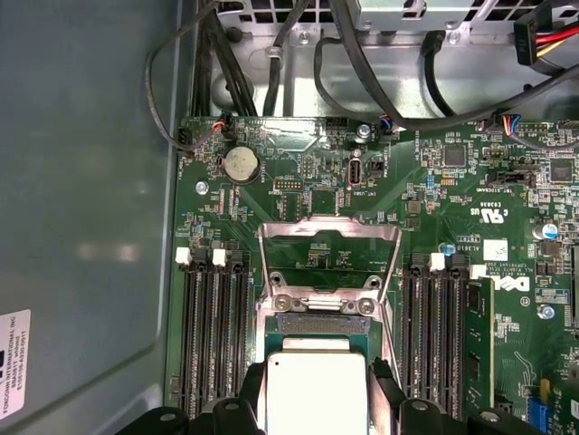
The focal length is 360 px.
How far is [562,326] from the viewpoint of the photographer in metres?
0.19

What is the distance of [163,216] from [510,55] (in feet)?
0.76

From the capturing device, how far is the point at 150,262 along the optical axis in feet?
0.63

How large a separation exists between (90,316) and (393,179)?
0.17 m

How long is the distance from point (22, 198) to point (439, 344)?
0.650ft

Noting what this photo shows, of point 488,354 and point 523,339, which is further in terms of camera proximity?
point 523,339

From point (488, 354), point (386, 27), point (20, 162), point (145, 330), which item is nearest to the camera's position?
point (20, 162)

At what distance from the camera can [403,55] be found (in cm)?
22.3

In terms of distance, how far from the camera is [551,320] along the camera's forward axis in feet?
0.63

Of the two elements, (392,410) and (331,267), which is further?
(331,267)

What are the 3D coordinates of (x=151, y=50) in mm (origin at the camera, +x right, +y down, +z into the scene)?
(-71, -89, 184)

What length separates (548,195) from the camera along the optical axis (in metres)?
0.20

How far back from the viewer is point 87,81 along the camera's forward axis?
0.14 metres

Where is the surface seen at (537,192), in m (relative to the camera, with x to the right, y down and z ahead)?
(0.140, -0.017, 0.198)

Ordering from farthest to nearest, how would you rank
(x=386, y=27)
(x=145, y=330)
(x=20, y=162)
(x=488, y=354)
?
(x=145, y=330) → (x=488, y=354) → (x=386, y=27) → (x=20, y=162)

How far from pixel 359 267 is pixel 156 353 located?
0.12 meters

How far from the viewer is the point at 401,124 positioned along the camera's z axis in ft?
0.62

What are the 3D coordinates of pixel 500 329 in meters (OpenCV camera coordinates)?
(0.117, 0.058, 0.195)

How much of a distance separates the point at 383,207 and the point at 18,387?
6.99 inches

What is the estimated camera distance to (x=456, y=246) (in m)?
0.20

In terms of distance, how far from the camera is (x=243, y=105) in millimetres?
226

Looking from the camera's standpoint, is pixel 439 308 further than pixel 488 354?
Yes

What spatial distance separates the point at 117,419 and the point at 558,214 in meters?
0.25
